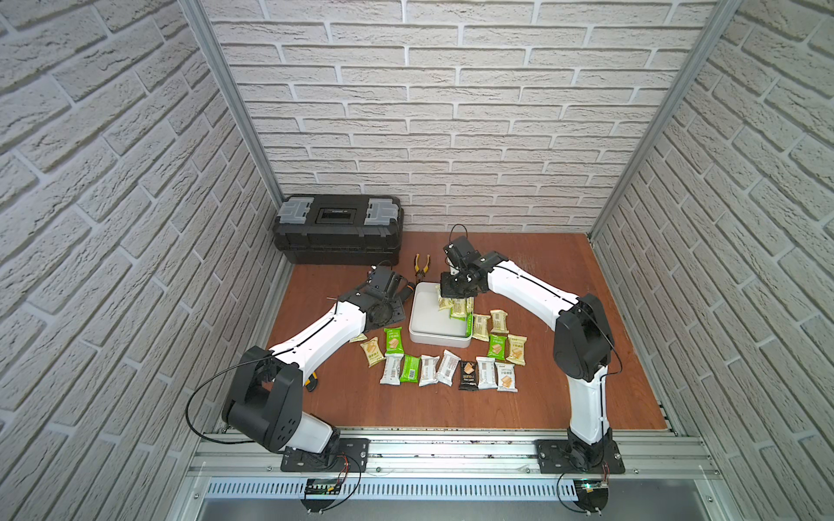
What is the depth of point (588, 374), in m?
0.54
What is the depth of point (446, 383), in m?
0.87
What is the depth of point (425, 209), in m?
1.18
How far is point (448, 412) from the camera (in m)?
0.83
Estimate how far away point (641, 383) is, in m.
0.88
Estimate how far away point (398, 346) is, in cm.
92.2
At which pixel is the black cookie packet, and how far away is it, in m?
(468, 370), 0.875 m
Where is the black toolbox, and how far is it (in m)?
(352, 230), 1.007 m
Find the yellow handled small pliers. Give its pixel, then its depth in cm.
(419, 276), 109.2 cm
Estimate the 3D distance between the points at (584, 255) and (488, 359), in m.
0.58
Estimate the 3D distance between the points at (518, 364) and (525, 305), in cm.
36.2
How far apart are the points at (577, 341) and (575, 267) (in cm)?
69.3
